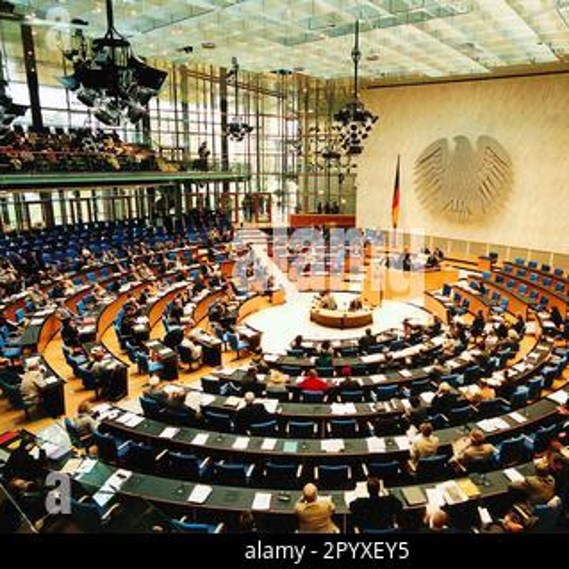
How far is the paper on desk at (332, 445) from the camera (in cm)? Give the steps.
Opposite edges: (320, 446), (344, 445)
Physical size: about 39.7 cm
Size in pixels = sqrt((344 - 320)^2 + (446 - 445)^2) = 24 px
Focal length: about 450 px
Depth = focal length * physical size / size in pixels = 450 * 39.7 / 24 = 744.4 cm
